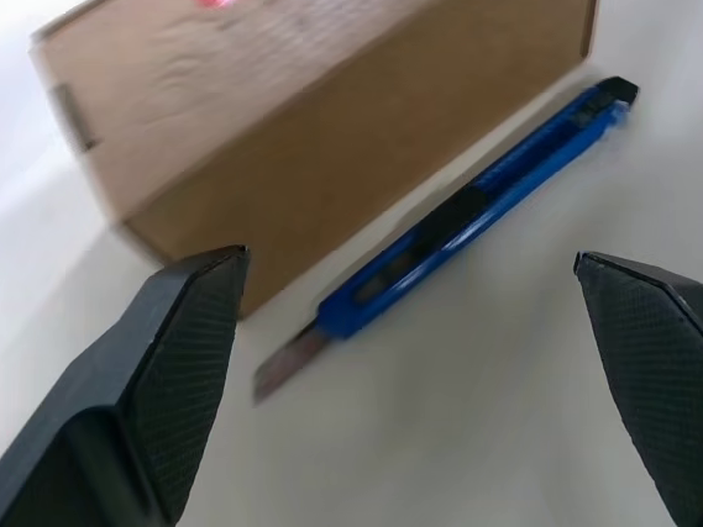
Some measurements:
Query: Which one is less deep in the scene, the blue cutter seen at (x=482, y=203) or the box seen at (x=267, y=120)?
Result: box
